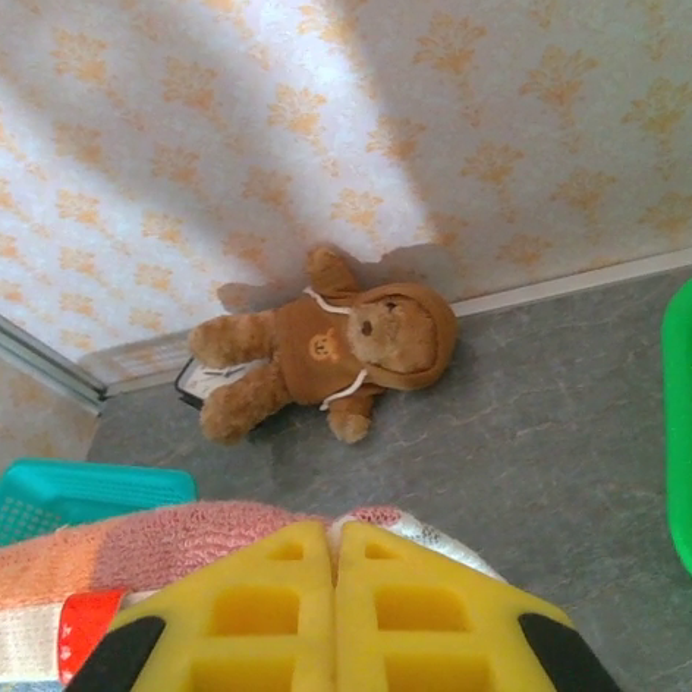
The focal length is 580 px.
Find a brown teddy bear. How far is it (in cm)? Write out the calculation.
Position in the image: (346, 343)
Edges: (204, 432), (424, 287)
Apparent size = √((424 - 204)² + (432 - 287)²) = 263 px
Actual size ≈ 28.3 cm
Distance = focal length · actual size / apparent size = 580 · 28.3 / 263 = 62.4 cm
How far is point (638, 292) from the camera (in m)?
0.570
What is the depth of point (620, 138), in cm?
50.3
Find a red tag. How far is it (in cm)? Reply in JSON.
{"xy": [88, 612], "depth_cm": 10.8}
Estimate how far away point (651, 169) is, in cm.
52.4
